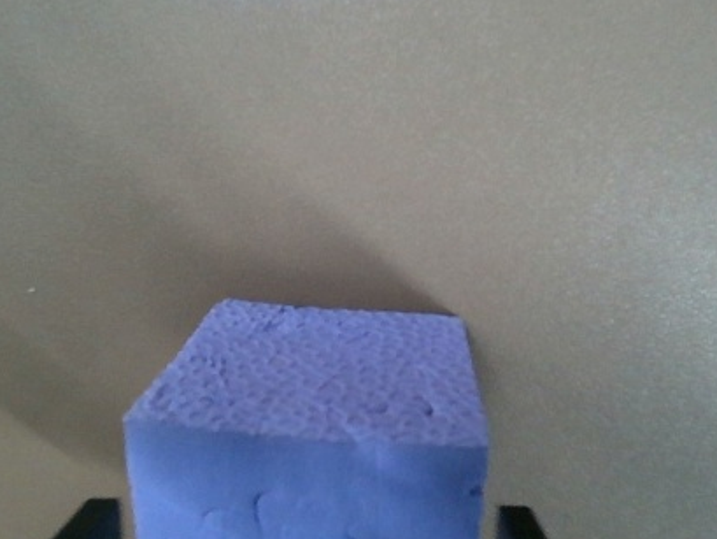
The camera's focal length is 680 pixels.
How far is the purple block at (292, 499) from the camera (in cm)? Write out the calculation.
Physical span ≈ 5.7 cm
Endpoints: (134, 499), (481, 499)
Span in the image = 481 − 134 = 347 px
Depth = focal length × physical span ÷ span in the image = 680 × 5.7 ÷ 347 = 11.2 cm
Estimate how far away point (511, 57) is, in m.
0.15
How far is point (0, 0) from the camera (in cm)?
15.0
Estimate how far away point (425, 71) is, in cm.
14.9
